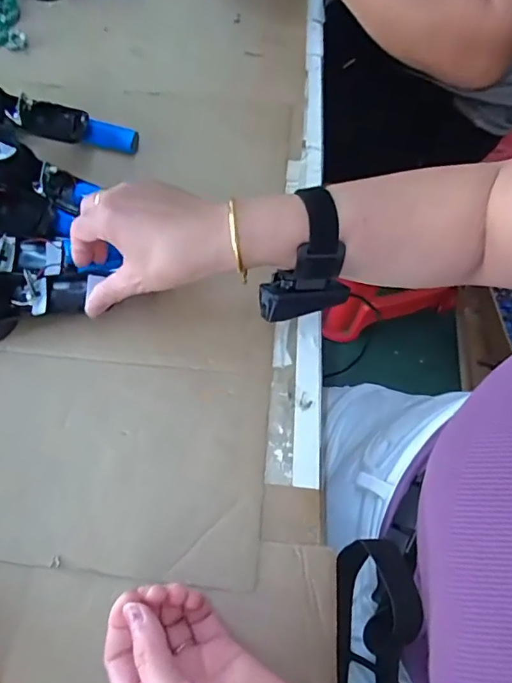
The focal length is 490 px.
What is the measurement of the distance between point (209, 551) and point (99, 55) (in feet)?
1.891

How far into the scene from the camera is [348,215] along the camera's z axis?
361mm

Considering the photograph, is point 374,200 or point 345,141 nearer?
point 374,200

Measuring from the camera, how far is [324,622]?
0.343m

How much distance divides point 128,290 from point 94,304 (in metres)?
0.045

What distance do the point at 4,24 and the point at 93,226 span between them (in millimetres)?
435

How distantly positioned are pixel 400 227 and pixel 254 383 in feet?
0.544

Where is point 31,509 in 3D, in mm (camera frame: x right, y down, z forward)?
(-179, 135, 367)

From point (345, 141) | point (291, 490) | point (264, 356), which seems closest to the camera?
point (291, 490)

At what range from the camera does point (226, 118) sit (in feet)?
1.880

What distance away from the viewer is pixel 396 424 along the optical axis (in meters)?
0.488

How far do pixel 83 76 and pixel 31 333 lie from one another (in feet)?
1.123

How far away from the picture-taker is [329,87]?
0.771m

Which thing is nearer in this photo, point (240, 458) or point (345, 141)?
point (240, 458)

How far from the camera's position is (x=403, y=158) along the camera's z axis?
83.7cm

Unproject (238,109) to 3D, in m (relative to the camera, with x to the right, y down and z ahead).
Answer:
(-0.022, -0.258, 0.573)

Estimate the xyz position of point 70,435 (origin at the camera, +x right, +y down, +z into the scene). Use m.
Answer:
(-0.158, 0.081, 0.398)

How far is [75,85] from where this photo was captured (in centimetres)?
58.3

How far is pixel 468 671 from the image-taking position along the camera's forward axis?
0.783 feet

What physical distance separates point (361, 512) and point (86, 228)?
0.330 meters

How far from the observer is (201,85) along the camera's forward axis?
57.9 cm

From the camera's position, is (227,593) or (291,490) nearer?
(227,593)

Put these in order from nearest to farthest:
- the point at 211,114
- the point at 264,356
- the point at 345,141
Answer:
the point at 264,356 → the point at 211,114 → the point at 345,141
